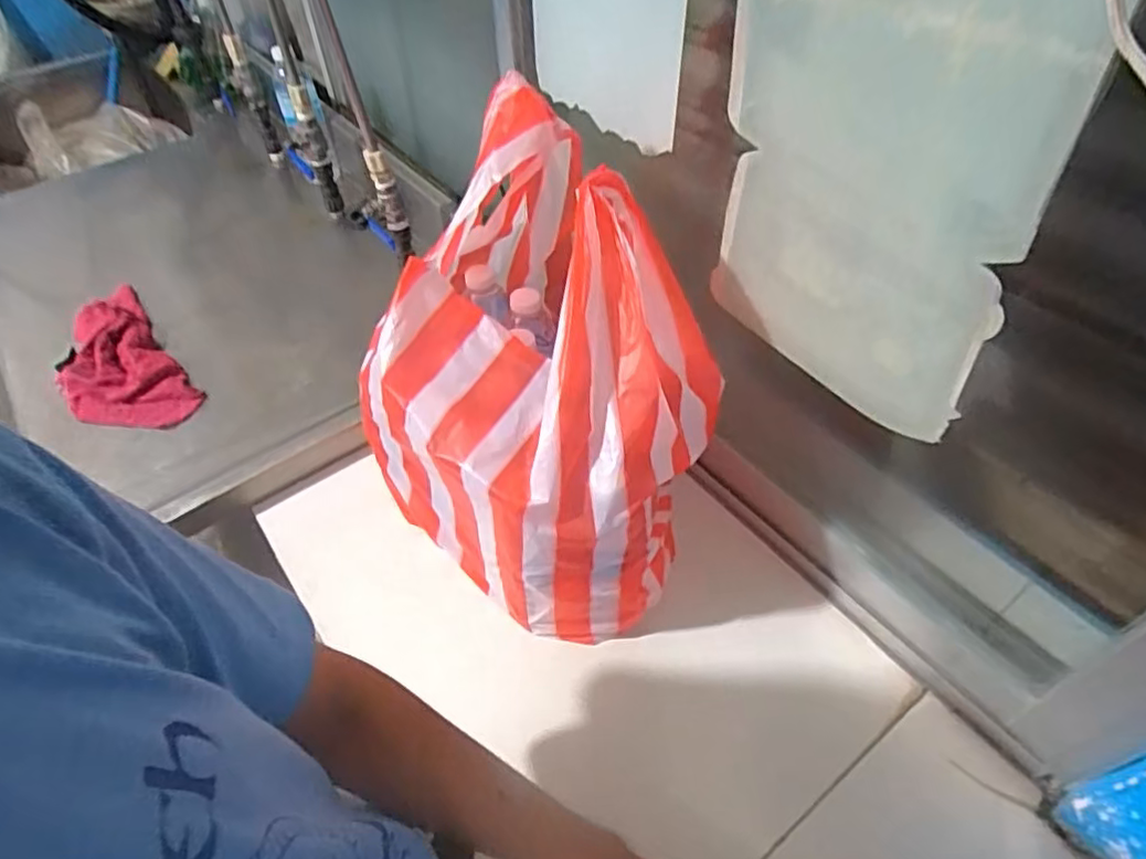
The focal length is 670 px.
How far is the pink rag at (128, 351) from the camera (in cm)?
87.2
